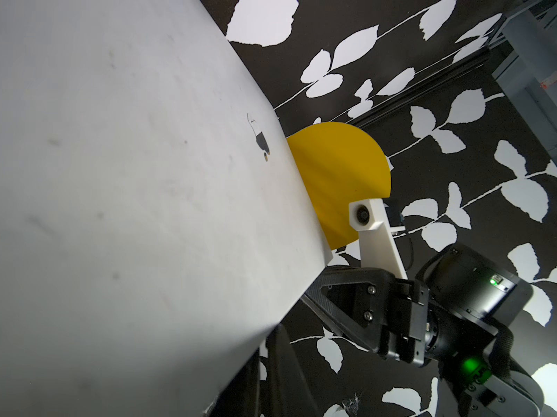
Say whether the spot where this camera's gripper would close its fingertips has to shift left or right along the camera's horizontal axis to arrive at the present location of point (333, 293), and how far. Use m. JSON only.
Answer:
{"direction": "right", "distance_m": 0.055}

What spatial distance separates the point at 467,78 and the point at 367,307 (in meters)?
0.75

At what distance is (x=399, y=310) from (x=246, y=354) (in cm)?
18.0

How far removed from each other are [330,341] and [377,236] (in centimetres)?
59.1

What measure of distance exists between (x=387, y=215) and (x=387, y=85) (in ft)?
1.67

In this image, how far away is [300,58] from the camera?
16.17 inches

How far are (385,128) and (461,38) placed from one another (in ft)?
0.78

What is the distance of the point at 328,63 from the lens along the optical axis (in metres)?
0.45

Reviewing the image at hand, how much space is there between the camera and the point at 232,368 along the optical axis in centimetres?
6.7

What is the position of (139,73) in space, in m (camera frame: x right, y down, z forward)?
(-0.039, -0.035, 0.062)

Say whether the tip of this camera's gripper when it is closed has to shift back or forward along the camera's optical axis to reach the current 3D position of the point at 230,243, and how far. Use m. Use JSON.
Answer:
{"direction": "back", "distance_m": 0.019}

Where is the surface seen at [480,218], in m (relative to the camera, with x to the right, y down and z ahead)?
(0.513, 0.022, 0.633)

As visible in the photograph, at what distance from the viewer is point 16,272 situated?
0.03 meters

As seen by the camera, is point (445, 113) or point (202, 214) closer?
point (202, 214)

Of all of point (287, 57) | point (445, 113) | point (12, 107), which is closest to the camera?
point (12, 107)

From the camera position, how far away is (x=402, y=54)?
522 millimetres

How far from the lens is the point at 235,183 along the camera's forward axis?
9.4 centimetres

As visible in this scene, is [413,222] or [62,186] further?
[413,222]

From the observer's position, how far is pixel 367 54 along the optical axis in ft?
1.56

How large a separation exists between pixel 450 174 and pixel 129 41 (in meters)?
0.78

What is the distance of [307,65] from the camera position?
17.11 inches

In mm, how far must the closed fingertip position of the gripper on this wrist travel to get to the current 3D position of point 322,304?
120

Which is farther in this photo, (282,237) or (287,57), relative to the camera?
(287,57)

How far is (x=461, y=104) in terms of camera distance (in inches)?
26.19

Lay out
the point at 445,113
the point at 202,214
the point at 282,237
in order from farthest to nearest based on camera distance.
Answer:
the point at 445,113 > the point at 282,237 > the point at 202,214

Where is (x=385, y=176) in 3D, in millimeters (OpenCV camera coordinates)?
(162, -46, 369)

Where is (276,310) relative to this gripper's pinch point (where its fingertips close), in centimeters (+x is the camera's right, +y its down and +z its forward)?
(0.5, -1.0, 0.0)
